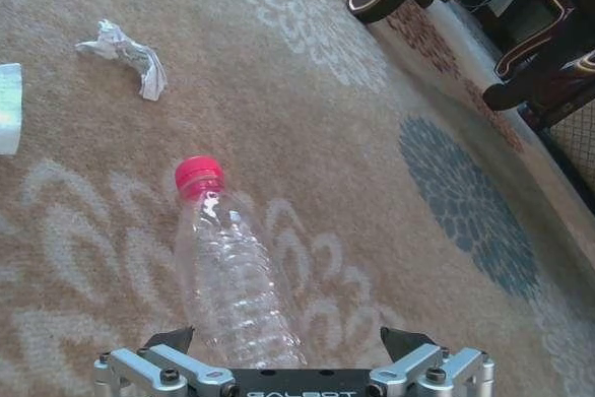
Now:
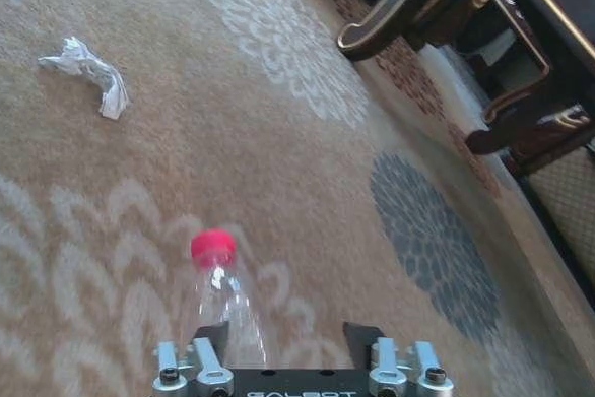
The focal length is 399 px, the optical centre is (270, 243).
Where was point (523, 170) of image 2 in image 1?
[543, 122]
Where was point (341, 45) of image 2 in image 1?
[352, 7]
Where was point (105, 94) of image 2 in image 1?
[143, 76]
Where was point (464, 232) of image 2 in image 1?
[494, 189]
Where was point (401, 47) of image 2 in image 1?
[409, 4]
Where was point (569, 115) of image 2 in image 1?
[589, 59]
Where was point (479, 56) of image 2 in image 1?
[487, 7]
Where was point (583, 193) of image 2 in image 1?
out of view
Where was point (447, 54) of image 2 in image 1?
[453, 8]
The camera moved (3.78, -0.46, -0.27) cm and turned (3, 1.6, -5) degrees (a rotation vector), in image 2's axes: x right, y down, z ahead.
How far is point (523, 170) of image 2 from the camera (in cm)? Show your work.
Same point in image 1: (543, 122)
Lens distortion: small
Corrected for the turn = (543, 122) rotated by (-3, -1.6, 5) degrees = (532, 169)
Shift in x = 532 − 523 = 9 px, too small to triangulate
Depth ≈ 169.2 cm
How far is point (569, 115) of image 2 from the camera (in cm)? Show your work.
Same point in image 1: (589, 59)
Lens distortion: small
Corrected for the turn = (589, 59) rotated by (-3, -1.6, 5) degrees = (578, 114)
Shift in x = 578 − 569 = 9 px, too small to triangulate
Depth ≈ 157.5 cm
